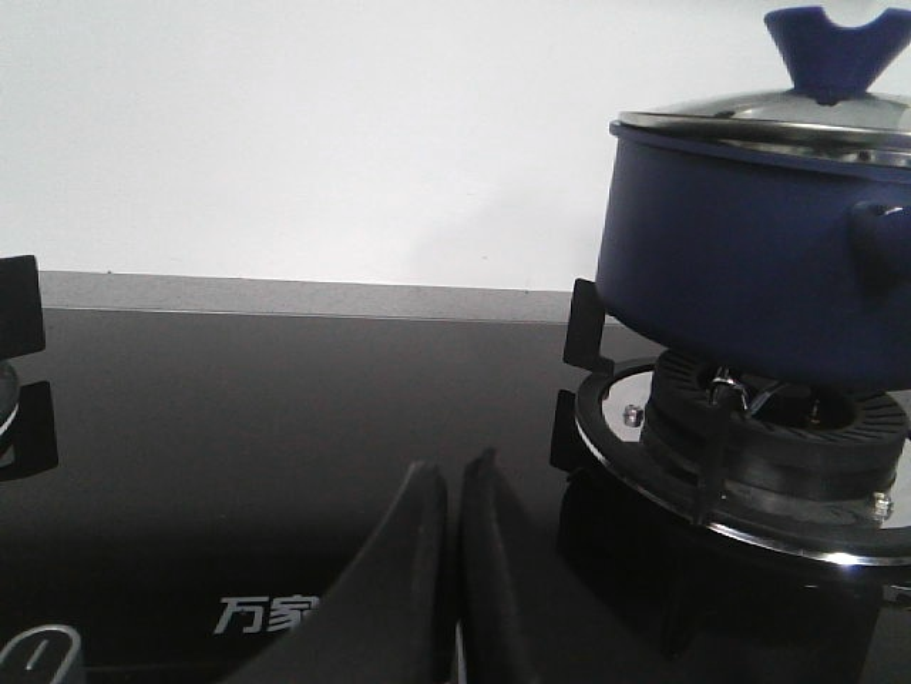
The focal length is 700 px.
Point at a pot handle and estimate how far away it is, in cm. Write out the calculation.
Position in the image: (880, 227)
Opposite edges: (880, 204), (880, 275)
Size in the image = 275 − 204 = 71 px
Real size ≈ 2.4 cm
Distance from the camera = focal length × real size / size in the image = 700 × 2.4 / 71 = 23.7 cm
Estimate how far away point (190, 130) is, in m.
0.512
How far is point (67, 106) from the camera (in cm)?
49.5
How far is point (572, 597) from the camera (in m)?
0.066
